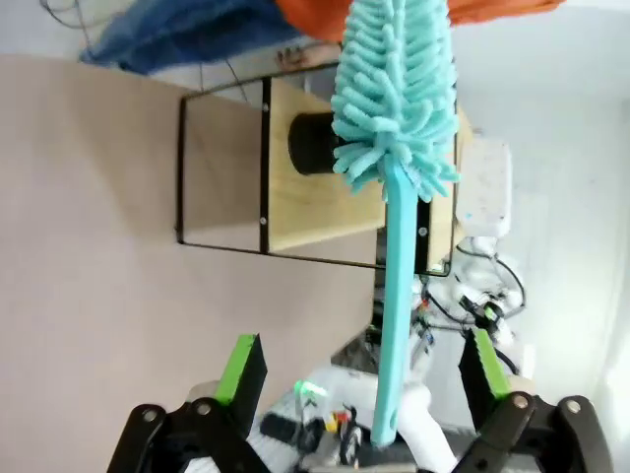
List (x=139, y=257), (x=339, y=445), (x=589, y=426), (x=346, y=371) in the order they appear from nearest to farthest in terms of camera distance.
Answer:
(x=589, y=426), (x=139, y=257), (x=346, y=371), (x=339, y=445)

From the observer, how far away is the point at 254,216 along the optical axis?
0.621 meters

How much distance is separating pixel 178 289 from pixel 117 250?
0.117 m

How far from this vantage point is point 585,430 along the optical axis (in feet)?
0.205

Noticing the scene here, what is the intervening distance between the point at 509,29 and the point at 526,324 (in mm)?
2779

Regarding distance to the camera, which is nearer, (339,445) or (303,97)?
(303,97)

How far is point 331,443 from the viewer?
1.215m

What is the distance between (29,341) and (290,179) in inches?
14.19

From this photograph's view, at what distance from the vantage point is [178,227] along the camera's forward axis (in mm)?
474

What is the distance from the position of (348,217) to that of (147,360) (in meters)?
0.379

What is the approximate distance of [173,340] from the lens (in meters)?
0.475

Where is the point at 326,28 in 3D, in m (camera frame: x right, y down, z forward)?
(0.019, -0.419, 0.617)

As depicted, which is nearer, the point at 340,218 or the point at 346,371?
the point at 340,218

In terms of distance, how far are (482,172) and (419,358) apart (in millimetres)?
2423

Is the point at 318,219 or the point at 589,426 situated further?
the point at 318,219

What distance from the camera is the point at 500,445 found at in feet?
0.221

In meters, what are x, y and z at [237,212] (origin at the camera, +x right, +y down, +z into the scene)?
(-0.131, -0.048, 0.583)

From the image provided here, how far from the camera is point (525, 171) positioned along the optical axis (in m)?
3.009

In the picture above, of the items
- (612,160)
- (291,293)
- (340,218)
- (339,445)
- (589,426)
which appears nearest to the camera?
(589,426)

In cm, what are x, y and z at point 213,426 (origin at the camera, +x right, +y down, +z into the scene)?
(-2.9, 5.2, 8.9)

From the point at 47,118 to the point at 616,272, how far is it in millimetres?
3996

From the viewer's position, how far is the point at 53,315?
0.313 meters

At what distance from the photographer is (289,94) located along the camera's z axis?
1.339ft
